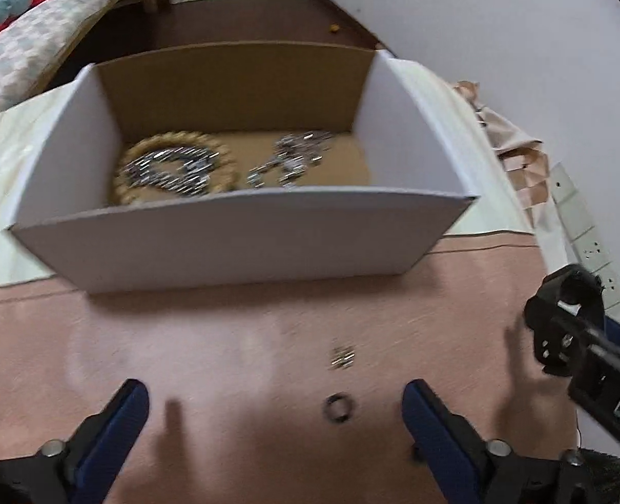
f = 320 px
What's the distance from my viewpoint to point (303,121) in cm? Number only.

20.2

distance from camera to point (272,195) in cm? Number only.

9.2

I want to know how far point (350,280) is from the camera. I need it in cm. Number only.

16.0

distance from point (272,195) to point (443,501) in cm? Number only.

16.3

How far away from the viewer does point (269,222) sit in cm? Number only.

10.5

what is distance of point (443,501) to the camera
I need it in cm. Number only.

11.1

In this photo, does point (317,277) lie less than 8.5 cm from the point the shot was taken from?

No.

